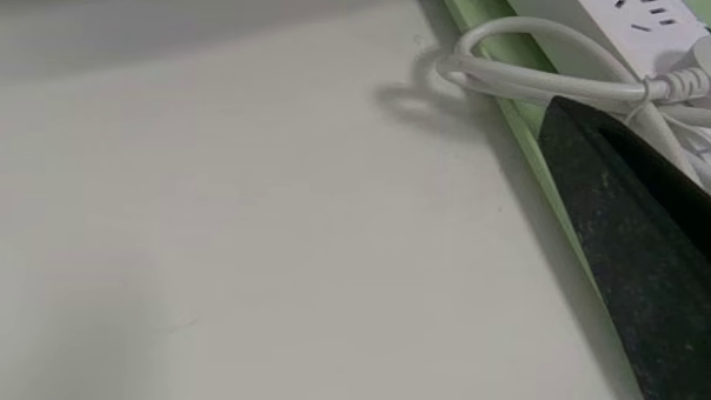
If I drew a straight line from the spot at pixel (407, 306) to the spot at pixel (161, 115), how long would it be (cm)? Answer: 13
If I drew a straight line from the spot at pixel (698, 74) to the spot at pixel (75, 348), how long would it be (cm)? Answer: 24
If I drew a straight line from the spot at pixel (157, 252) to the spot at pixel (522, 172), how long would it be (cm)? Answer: 15
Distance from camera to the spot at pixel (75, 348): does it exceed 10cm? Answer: yes
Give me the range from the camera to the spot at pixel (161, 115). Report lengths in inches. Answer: 12
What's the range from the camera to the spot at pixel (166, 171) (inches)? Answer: 12
